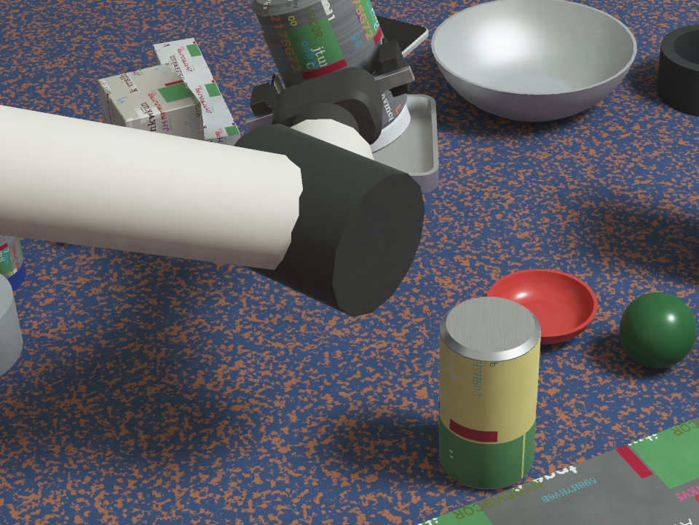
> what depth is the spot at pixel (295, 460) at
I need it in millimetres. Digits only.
1048
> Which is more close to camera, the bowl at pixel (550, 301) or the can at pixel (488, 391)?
can
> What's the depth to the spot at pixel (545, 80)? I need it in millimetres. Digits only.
1464
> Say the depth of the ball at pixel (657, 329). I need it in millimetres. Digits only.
1079
